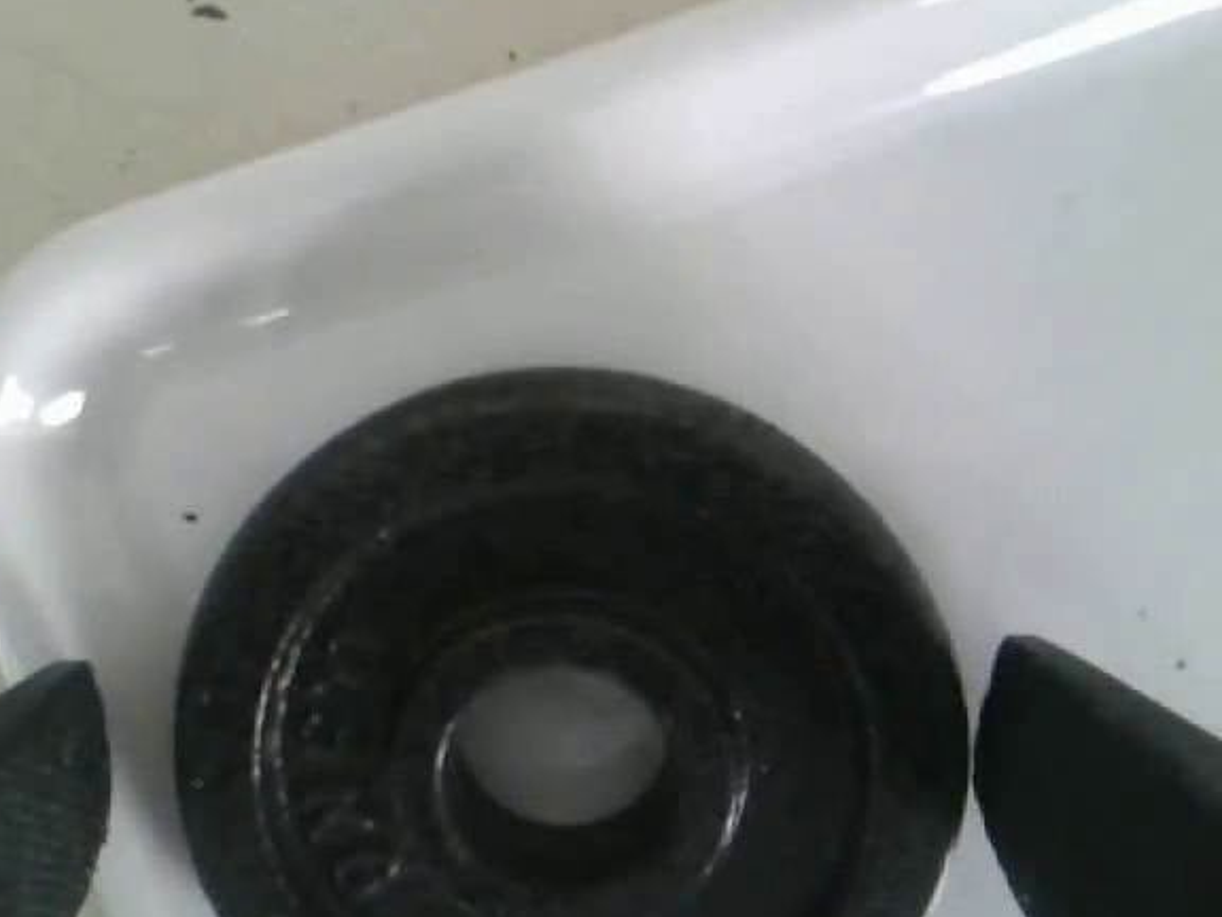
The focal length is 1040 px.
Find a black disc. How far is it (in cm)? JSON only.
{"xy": [616, 527], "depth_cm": 11.4}
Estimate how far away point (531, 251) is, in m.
0.122
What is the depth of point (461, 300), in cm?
12.3
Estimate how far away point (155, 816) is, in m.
0.138
